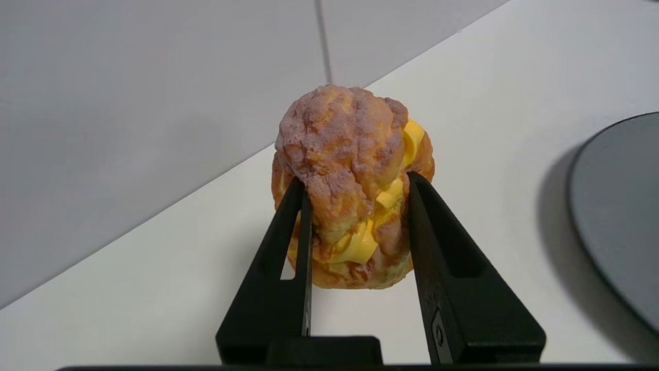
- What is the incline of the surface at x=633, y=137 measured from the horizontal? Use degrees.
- Approximately 23°
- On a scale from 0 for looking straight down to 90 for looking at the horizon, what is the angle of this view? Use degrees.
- Approximately 37°
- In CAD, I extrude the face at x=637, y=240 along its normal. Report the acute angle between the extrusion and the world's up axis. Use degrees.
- Approximately 15°
